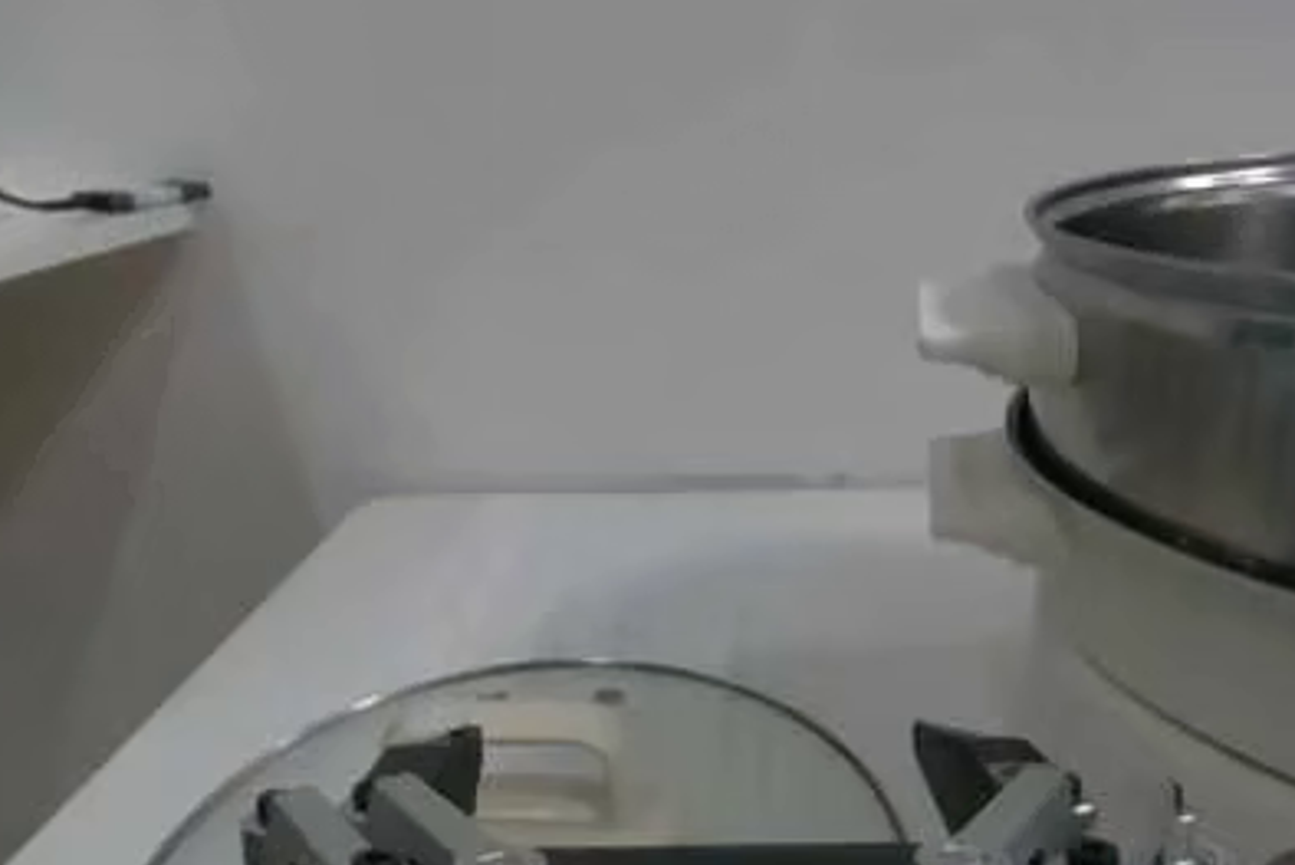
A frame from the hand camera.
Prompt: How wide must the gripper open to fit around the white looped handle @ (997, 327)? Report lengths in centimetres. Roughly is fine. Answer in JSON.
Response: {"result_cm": 4}

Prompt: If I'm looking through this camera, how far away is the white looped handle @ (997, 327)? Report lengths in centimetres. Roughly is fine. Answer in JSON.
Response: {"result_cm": 32}

